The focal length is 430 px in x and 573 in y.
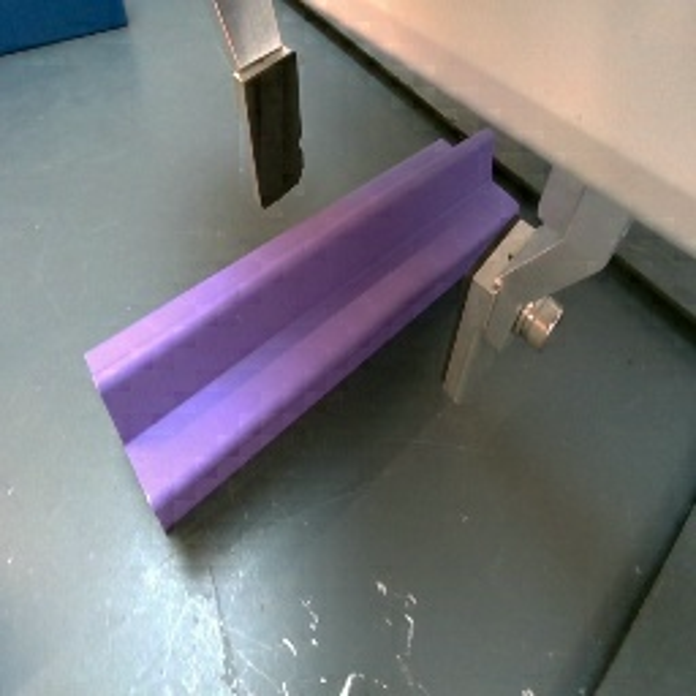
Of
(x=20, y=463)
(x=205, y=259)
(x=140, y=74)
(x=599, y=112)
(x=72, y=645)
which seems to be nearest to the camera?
(x=599, y=112)

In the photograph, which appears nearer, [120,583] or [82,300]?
[120,583]

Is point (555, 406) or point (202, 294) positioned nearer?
point (202, 294)

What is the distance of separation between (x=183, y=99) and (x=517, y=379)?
0.663ft

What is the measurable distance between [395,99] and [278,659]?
0.226m

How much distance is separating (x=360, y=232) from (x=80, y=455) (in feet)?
0.333

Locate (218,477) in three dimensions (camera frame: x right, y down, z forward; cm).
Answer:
(-3.1, 2.5, 10.9)

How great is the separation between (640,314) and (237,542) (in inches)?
7.01

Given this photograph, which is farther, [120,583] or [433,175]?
[433,175]

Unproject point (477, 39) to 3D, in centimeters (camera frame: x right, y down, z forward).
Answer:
(2.3, -3.9, 7.1)

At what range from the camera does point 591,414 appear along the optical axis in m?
0.154

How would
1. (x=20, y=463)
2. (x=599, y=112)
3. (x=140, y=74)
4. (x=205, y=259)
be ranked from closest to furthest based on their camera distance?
(x=599, y=112) → (x=20, y=463) → (x=205, y=259) → (x=140, y=74)

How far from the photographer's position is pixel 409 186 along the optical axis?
0.462 ft

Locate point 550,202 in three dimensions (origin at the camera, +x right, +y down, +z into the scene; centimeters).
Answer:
(4.8, -2.5, 9.7)

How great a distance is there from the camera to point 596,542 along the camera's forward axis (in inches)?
5.18

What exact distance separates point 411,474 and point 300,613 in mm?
47

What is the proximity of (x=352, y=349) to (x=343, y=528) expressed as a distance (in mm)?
40

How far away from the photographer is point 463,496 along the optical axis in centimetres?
13.5

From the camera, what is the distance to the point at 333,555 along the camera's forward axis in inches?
4.84

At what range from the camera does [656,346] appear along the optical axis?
0.173m

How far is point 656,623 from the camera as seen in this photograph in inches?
4.33

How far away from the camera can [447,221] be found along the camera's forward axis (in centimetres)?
15.5

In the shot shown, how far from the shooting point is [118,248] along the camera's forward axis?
0.174m
